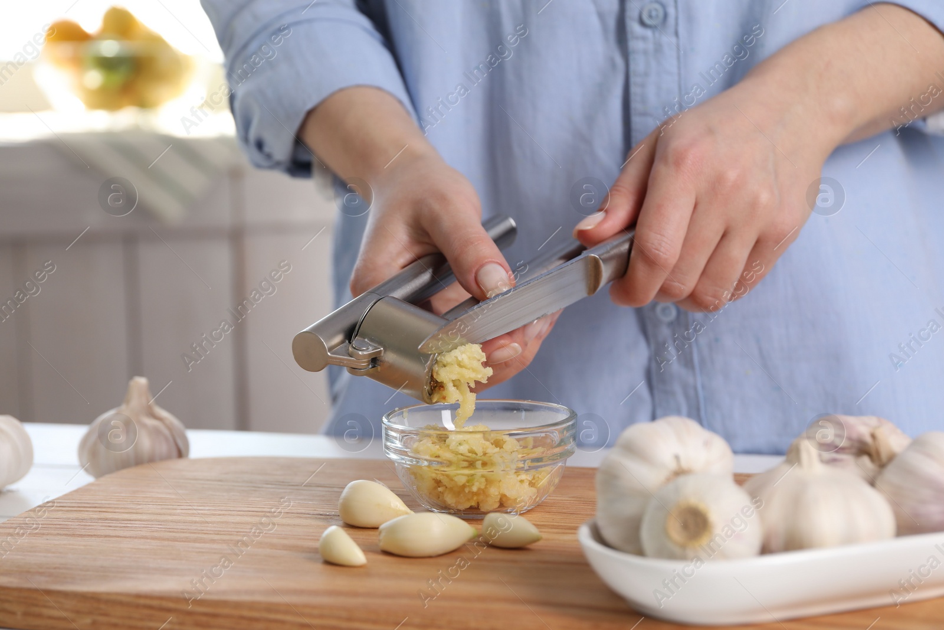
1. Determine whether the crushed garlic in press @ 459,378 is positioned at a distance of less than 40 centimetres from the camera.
no
